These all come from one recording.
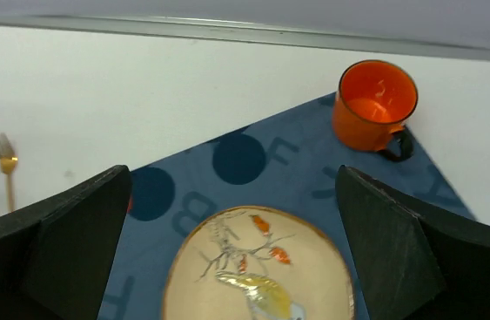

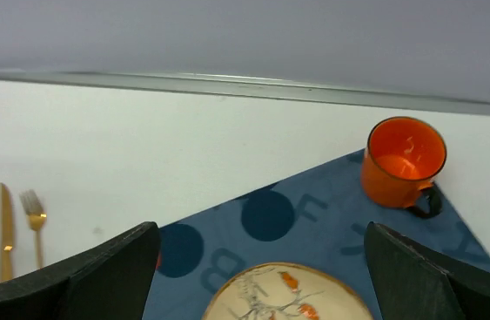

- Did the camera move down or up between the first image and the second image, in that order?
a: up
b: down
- a
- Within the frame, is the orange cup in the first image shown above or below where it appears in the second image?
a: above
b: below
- a
